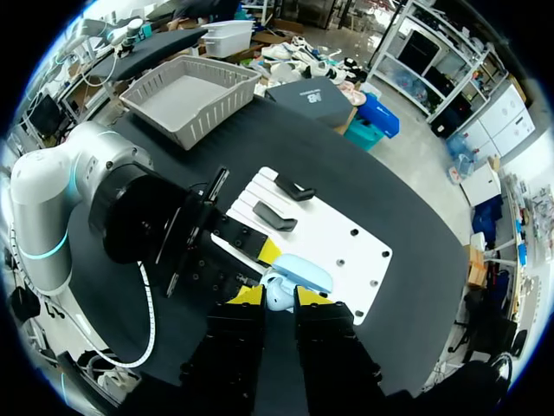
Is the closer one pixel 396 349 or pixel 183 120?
pixel 396 349

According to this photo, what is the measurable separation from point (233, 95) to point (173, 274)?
0.36 m

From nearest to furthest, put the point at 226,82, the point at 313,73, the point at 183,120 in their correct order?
the point at 183,120, the point at 226,82, the point at 313,73

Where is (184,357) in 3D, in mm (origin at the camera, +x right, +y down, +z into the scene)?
(-164, 239, 211)

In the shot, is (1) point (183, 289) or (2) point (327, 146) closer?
(1) point (183, 289)

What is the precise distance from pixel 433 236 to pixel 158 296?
2.002 feet

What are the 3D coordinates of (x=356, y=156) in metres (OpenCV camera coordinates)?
(0.171, -0.139, 0.373)

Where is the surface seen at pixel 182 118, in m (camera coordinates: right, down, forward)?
(-0.240, -0.241, 0.350)

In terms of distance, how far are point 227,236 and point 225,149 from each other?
250mm

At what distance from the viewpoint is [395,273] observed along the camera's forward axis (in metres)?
0.30

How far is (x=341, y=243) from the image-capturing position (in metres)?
0.30

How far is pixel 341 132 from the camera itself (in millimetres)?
781

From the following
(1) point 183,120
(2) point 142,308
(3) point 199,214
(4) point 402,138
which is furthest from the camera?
(4) point 402,138

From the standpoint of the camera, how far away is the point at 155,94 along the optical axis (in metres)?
0.37

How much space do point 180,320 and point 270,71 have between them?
3.478ft

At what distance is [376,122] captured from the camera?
1.02m

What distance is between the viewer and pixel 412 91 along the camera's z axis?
1730 millimetres

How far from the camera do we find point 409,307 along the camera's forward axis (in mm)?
285

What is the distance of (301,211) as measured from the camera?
1.002 ft

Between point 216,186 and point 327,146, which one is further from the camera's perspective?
point 327,146

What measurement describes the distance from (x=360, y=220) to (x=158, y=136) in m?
0.48

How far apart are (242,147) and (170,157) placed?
0.16 metres

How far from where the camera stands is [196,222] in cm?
14.2
